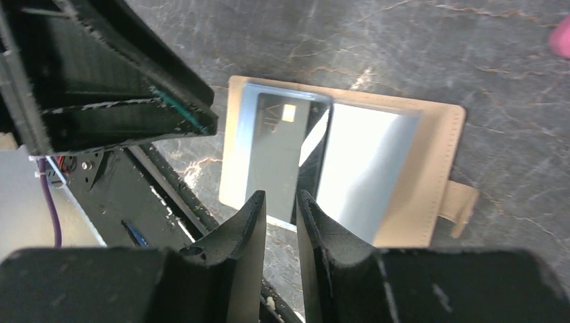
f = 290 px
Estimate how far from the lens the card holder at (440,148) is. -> About 16.0 cm
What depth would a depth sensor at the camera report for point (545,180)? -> About 14.2 cm
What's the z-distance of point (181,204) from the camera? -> About 28.2 cm
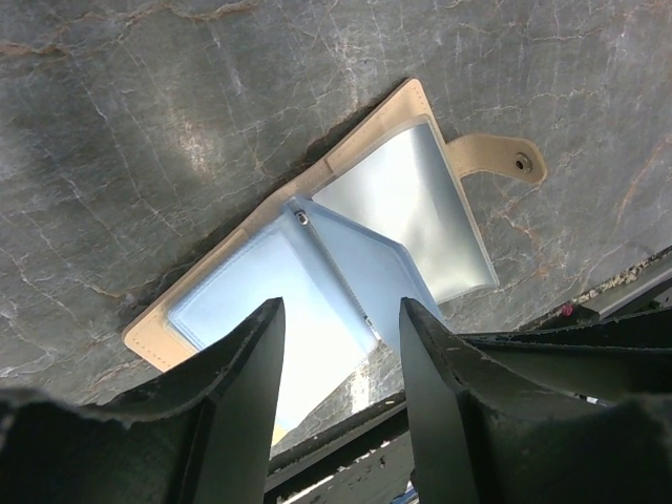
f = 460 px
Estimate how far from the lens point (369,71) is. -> About 18.6 cm
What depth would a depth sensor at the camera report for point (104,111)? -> About 14.0 cm
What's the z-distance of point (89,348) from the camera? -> About 16.1 cm
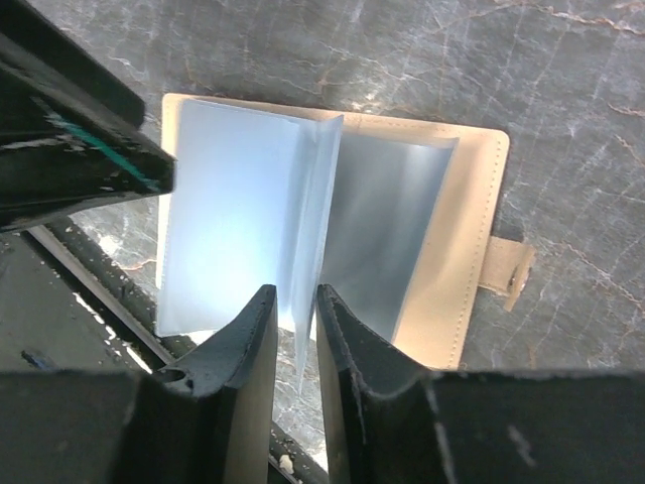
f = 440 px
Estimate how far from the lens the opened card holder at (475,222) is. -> About 17.7 cm
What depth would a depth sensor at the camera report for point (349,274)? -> About 19.4 cm
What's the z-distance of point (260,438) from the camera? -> About 8.4 cm
